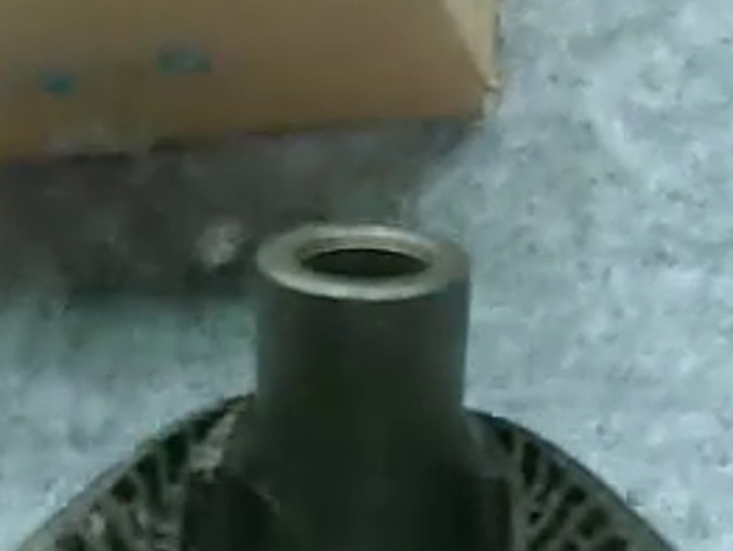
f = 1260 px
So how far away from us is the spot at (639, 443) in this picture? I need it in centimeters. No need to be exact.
16cm, roughly.
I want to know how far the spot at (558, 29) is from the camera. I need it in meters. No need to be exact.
Approximately 0.19m.
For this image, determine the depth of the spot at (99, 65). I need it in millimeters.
It's 175mm away.
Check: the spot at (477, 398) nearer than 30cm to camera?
Yes.
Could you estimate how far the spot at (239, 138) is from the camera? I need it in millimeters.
About 198mm.
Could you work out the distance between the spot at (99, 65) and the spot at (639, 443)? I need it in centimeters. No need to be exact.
9cm
